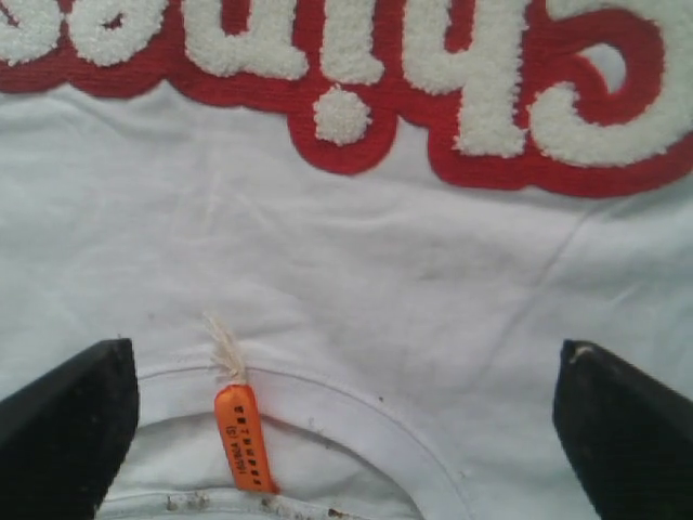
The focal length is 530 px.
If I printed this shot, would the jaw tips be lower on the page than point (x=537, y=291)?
Yes.
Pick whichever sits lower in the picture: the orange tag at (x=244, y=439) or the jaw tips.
In the picture, the orange tag at (x=244, y=439) appears lower than the jaw tips.
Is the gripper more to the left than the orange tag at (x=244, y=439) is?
no
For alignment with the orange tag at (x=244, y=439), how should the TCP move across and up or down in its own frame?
Move 3.8 centimeters to the left and 6.3 centimeters down.
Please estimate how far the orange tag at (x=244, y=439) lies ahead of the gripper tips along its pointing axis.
Something like 5.3 centimeters.
